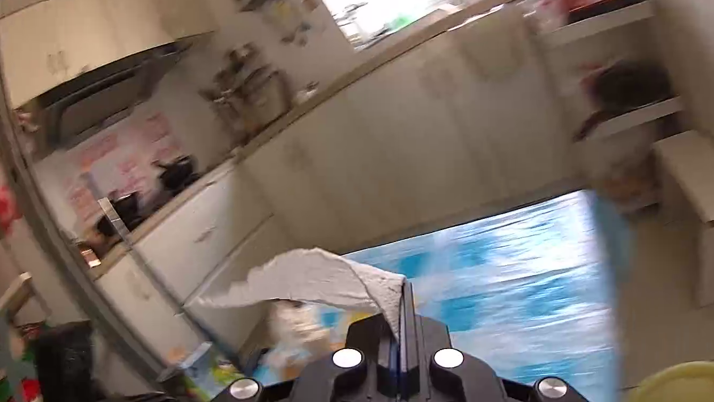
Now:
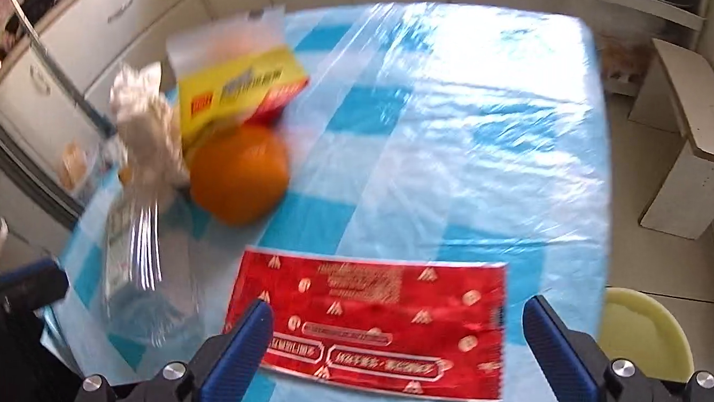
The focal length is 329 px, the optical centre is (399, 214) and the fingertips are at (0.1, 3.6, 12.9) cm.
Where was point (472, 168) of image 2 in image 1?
[527, 332]
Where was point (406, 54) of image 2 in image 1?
[472, 269]
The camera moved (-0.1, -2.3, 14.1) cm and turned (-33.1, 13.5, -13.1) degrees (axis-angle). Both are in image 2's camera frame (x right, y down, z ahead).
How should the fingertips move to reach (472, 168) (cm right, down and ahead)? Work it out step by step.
Match in image 1: (527, 332)
Lens distortion: too large to triangulate
Depth ~ 19.5 cm
Right of the camera = (x - centre x) * depth / focal length = (472 - 399) * 19.5 / 329 = 4.3 cm
Down from the camera = (y - centre y) * depth / focal length = (168 - 214) * 19.5 / 329 = -2.7 cm
Offset = (right, down, depth) - fingertips = (4.3, -2.7, 19.5) - (0.1, 3.6, 12.9) = (4.2, -6.3, 6.6) cm
Would closing now pinch that exact spot? no
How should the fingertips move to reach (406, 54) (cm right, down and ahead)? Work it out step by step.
Match in image 1: (472, 269)
Lens distortion: too large to triangulate
Depth ~ 27.5 cm
Right of the camera ~ 0.6 cm
Down from the camera ~ -14.6 cm
Offset = (right, down, depth) - fingertips = (0.6, -14.6, 27.5) - (0.1, 3.6, 12.9) = (0.5, -18.2, 14.6) cm
Would closing now pinch that exact spot? no
